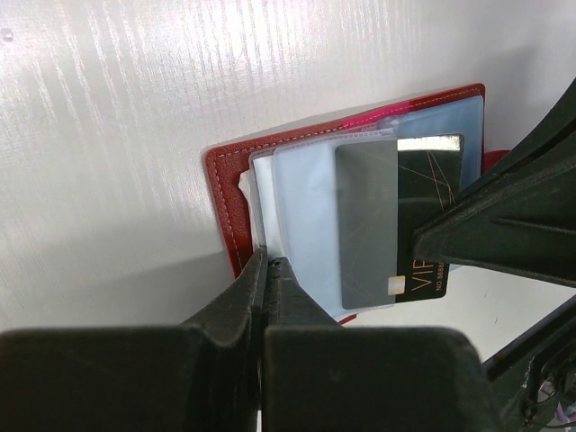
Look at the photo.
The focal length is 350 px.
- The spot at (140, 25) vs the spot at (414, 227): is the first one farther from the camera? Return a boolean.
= False
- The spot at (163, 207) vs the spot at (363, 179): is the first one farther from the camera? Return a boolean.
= False
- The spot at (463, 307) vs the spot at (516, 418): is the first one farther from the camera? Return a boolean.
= False
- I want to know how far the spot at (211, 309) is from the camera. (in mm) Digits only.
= 89
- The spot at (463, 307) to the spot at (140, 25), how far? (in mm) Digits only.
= 248
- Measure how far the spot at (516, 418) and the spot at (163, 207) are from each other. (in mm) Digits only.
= 401
